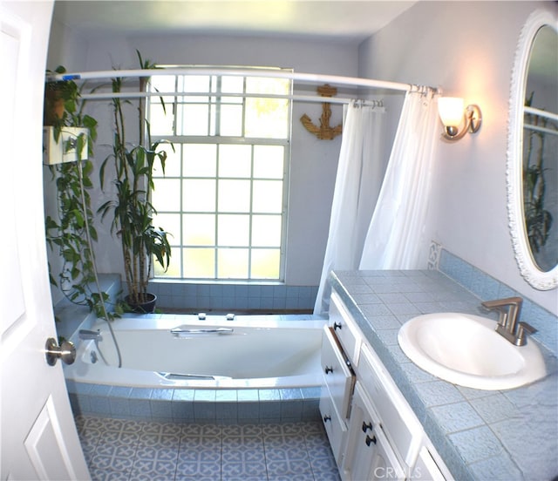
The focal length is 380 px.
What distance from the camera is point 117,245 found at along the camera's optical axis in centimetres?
336

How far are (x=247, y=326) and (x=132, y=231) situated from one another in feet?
3.65

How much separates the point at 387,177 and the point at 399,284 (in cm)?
63

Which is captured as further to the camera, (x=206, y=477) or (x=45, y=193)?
(x=45, y=193)

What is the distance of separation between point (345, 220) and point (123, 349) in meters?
1.71

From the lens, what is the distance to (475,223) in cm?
157

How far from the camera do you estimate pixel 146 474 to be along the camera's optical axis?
69.8 inches

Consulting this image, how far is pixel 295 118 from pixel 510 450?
9.22 ft

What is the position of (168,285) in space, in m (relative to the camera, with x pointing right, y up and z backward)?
(-0.99, -0.40, -3.45)

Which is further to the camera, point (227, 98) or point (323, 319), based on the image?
point (227, 98)

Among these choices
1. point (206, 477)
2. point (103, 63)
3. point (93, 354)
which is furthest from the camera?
point (103, 63)

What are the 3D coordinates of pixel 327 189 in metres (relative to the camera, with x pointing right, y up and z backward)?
(0.42, 0.45, -3.36)

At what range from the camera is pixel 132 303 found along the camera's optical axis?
299 cm

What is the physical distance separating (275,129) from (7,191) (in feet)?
8.94

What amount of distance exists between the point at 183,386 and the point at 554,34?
2.13 metres

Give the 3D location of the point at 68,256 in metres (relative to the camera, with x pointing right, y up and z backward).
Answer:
(-1.24, -0.09, -2.25)

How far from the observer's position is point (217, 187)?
11.1 feet

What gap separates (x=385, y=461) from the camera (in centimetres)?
113

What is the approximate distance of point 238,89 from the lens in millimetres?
3232

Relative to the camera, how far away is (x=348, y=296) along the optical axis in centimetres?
152

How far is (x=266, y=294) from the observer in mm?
3496

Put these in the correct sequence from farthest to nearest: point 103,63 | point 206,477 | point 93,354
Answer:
1. point 103,63
2. point 93,354
3. point 206,477

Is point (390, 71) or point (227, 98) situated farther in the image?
point (227, 98)
